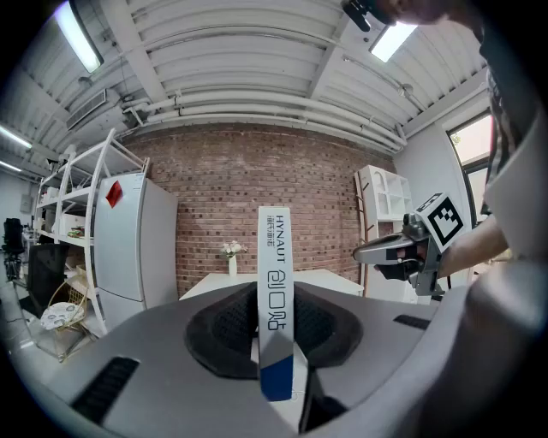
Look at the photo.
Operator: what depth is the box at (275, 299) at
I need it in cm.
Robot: 8.6
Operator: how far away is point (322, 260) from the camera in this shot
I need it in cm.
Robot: 139.8
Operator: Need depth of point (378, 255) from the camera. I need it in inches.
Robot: 7.2
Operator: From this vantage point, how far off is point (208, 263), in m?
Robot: 1.194
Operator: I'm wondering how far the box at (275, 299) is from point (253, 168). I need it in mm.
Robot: 1469
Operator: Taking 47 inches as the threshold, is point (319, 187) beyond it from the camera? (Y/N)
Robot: Y
